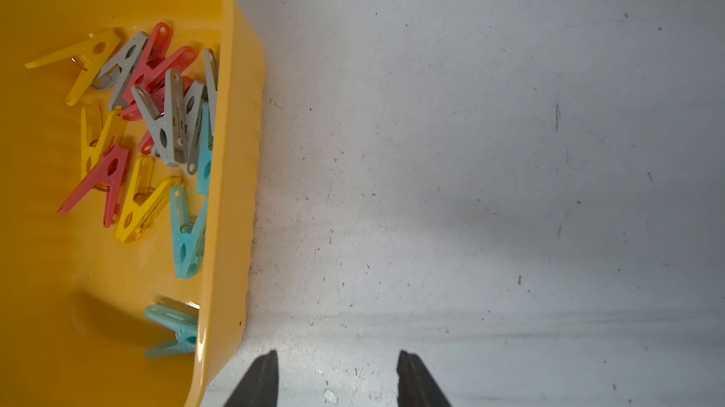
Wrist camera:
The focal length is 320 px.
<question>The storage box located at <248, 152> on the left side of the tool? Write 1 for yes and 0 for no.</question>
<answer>1</answer>
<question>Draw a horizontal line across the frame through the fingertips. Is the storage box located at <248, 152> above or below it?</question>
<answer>above</answer>
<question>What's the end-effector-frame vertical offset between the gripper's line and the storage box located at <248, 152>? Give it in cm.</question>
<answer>up 2.4 centimeters</answer>
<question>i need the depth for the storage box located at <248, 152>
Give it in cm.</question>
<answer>18.3 centimeters</answer>
